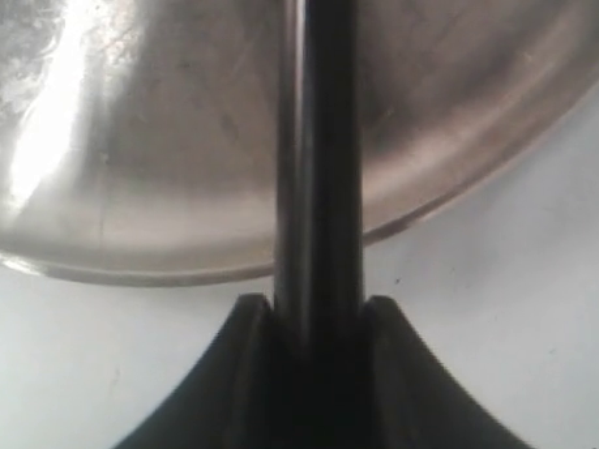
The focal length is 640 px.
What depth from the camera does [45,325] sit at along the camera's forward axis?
0.558 feet

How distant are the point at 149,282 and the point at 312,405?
2.49 inches

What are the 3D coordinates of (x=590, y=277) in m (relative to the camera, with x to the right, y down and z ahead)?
(0.068, 0.012, 0.151)

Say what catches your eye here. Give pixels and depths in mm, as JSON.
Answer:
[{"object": "knife", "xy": [320, 120], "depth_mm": 118}]

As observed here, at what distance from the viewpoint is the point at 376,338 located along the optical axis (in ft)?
0.346

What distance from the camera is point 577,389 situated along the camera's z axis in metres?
0.154

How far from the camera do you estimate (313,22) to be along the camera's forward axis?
0.120 m

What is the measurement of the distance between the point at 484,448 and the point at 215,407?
0.034 m

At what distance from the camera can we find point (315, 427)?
11.4 centimetres

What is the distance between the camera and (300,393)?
11.4 cm

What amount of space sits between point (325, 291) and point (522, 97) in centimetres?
6.9

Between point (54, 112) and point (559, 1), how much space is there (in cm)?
12.1

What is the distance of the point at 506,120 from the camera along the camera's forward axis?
0.146m

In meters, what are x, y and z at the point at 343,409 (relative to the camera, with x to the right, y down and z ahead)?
(0.008, 0.032, 0.113)

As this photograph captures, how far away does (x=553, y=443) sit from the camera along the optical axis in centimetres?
15.6
